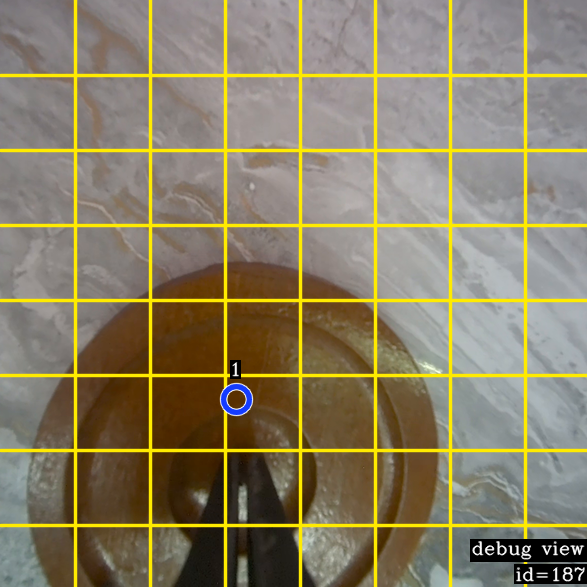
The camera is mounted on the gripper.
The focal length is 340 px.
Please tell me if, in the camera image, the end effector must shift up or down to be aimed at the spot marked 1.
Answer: Up
